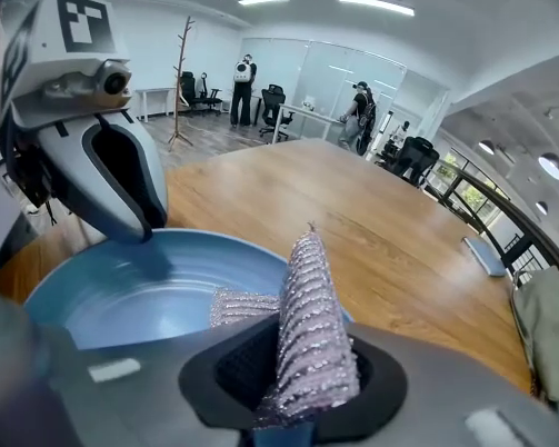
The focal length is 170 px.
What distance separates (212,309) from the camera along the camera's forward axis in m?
0.115

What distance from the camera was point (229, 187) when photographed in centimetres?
24.6

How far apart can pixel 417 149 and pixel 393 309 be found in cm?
249.3

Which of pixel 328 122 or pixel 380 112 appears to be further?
pixel 380 112

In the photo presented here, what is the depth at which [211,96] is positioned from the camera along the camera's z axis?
382.2 cm

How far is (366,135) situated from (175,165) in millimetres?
2961

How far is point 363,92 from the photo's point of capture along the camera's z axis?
220.8 centimetres

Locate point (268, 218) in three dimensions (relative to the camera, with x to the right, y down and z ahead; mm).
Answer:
(-14, -6, 210)

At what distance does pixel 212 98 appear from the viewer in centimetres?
365.3

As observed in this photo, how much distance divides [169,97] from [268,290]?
17.362 ft

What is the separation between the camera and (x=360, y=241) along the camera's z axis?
215 mm

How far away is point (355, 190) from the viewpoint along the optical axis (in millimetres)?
347

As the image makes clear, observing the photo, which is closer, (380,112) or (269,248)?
(269,248)

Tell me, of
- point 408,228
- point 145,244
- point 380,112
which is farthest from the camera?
point 380,112

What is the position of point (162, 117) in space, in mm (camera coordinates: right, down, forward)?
(-3050, -2757, 3571)

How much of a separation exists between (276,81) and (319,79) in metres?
1.136

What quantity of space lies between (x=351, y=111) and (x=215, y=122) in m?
2.972

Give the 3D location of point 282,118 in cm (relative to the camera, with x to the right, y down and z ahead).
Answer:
(3.4, -202.7, 298.2)

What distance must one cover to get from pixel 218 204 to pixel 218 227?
0.044 metres

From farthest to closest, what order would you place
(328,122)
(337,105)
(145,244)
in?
(337,105)
(328,122)
(145,244)

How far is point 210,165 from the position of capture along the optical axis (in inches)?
11.42

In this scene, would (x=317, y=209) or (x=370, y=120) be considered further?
(x=370, y=120)

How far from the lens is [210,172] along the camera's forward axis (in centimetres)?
26.9
